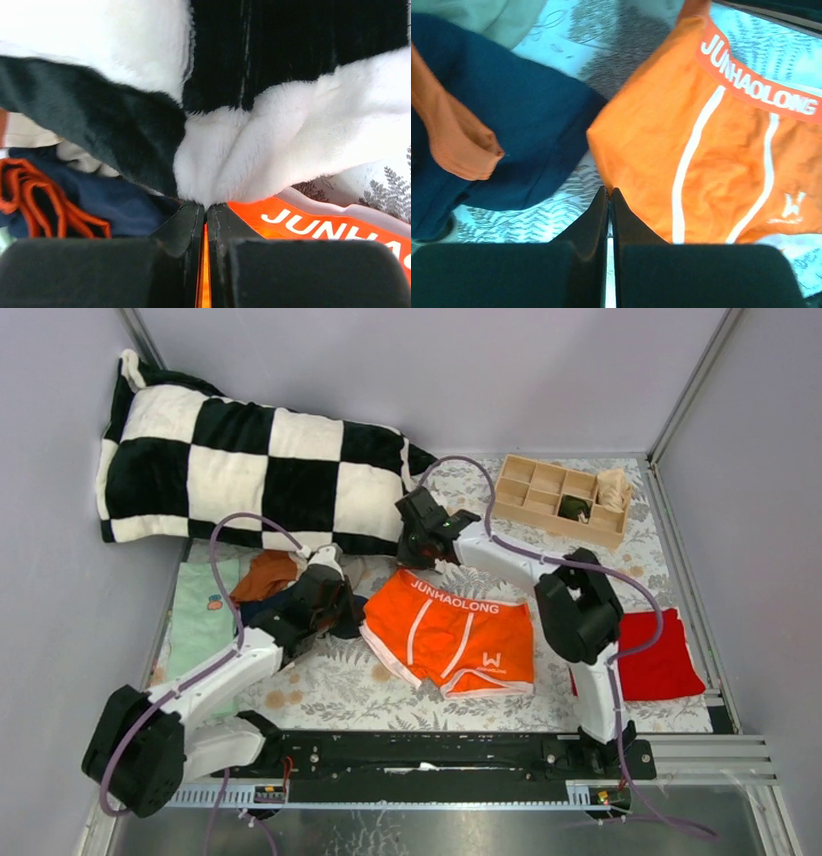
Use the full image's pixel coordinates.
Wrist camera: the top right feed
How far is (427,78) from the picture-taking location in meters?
0.129

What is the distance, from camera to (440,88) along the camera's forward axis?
0.430 ft

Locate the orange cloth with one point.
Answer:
(727,161)

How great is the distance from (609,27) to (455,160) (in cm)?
15.2

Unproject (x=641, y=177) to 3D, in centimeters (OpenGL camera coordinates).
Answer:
(2.0, -1.9, -22.3)

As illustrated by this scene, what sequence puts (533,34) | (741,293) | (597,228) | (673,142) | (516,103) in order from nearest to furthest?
(741,293) → (597,228) → (516,103) → (533,34) → (673,142)

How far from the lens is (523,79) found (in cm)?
16.4

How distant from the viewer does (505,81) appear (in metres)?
0.159

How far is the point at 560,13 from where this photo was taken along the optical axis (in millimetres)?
201

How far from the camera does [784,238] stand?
0.328 meters

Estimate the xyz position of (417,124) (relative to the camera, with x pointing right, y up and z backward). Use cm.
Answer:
(-9.8, 1.4, -13.5)

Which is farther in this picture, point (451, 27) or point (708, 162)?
point (708, 162)

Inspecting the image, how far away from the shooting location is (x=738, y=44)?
0.271 m

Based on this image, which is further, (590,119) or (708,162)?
(708,162)

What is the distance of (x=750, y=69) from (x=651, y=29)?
0.120m

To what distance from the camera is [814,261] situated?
14.37 inches

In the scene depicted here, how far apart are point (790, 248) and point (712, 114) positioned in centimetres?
21.4

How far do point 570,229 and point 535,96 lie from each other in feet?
0.357
